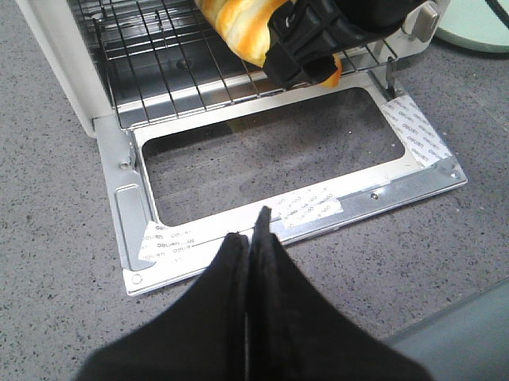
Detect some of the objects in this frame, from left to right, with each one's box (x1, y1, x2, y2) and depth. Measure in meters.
1. white toaster oven: [17, 0, 467, 295]; 0.390 m
2. light green plate: [437, 0, 509, 52]; 0.489 m

